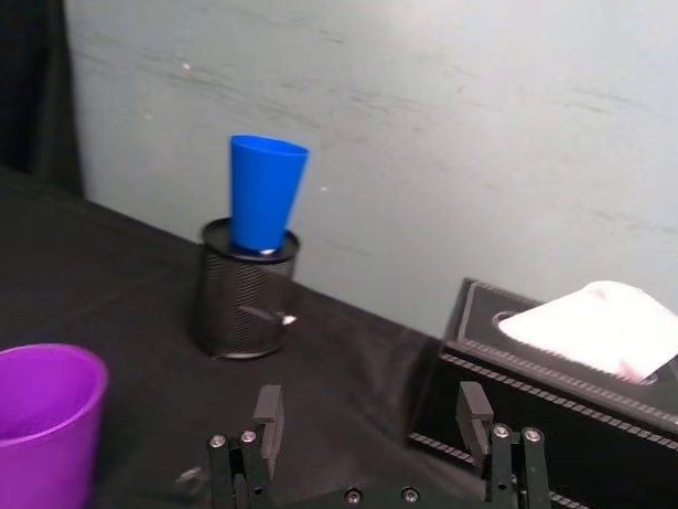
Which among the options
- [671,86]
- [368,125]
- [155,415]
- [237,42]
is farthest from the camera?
[237,42]

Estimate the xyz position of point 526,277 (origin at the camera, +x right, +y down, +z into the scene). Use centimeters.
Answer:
(29.1, 3.6, 67.2)

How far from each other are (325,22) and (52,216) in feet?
1.59

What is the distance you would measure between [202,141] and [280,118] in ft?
0.60

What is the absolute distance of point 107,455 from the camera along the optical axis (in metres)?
0.26

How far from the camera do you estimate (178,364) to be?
0.35 meters

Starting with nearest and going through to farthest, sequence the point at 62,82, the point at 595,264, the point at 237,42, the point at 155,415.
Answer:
the point at 155,415, the point at 595,264, the point at 237,42, the point at 62,82

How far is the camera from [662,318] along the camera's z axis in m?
0.30

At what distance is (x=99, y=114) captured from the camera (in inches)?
36.30

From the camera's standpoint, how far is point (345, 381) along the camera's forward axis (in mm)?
372

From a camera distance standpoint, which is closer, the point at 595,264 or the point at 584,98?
the point at 584,98

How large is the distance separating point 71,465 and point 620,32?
693 millimetres

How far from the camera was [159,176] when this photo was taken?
0.91 m

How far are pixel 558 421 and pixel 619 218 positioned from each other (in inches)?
17.22

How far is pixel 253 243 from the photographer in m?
0.35

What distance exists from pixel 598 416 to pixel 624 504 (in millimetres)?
67

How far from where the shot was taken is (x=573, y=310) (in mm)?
312

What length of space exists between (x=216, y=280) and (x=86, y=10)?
32.52 inches

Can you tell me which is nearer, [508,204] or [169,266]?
[169,266]

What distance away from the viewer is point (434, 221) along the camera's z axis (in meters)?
0.70

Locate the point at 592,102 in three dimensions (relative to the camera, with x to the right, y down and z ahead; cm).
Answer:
(33.6, -20.2, 57.1)

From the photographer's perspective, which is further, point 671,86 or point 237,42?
point 237,42

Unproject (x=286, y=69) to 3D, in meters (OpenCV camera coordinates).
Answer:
(-0.089, -0.311, 0.727)
